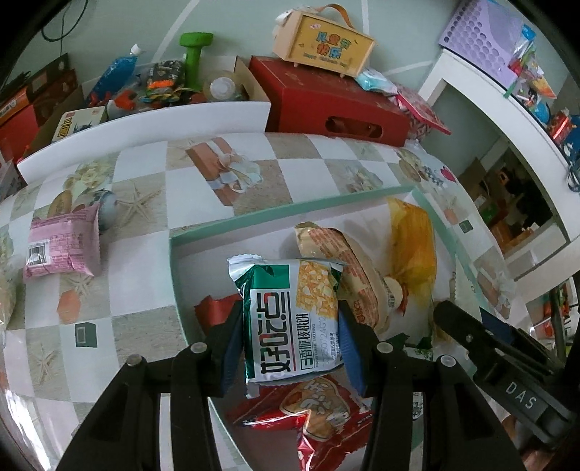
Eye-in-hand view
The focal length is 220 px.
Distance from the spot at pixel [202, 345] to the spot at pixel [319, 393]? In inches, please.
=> 2.8 inches
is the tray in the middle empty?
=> no
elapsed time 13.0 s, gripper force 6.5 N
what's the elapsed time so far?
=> The elapsed time is 13.0 s.
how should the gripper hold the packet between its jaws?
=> gently, so the contents don't get crushed
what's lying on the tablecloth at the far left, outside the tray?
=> a small pink packet
